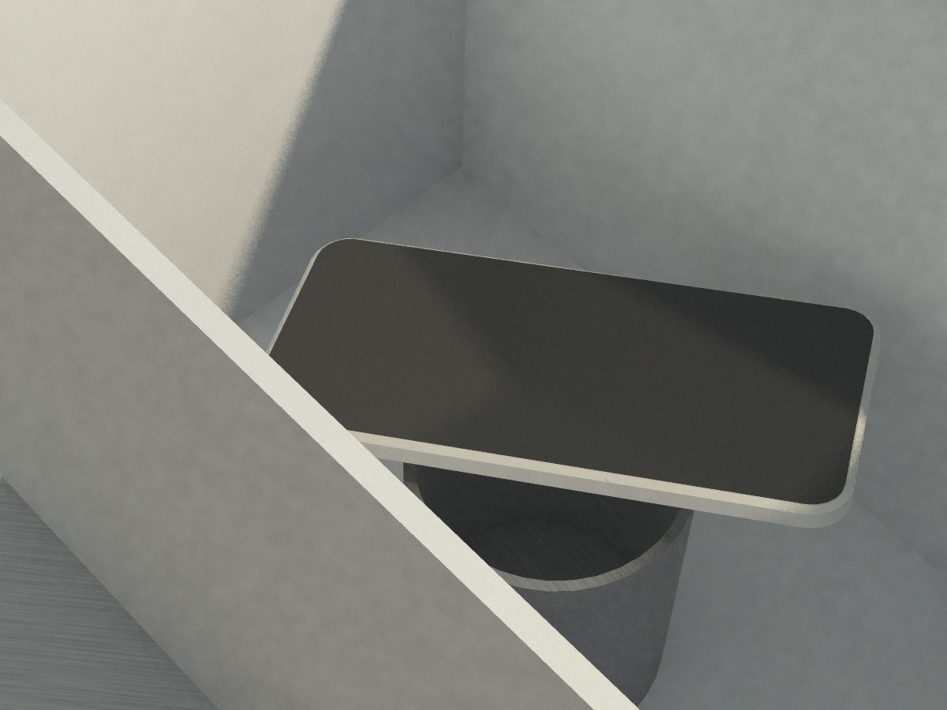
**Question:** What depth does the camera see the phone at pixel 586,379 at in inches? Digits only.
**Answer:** 21.7

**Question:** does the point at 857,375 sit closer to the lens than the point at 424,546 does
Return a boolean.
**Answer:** False

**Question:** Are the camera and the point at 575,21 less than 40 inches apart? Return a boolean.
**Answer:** True

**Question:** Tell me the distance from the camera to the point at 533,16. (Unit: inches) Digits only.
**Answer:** 25.4

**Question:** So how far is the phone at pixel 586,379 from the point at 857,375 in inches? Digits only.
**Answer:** 2.8

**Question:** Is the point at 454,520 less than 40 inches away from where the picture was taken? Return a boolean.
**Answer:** True

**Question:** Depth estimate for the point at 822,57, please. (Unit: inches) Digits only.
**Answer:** 21.6

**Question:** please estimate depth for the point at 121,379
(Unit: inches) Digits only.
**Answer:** 19.6

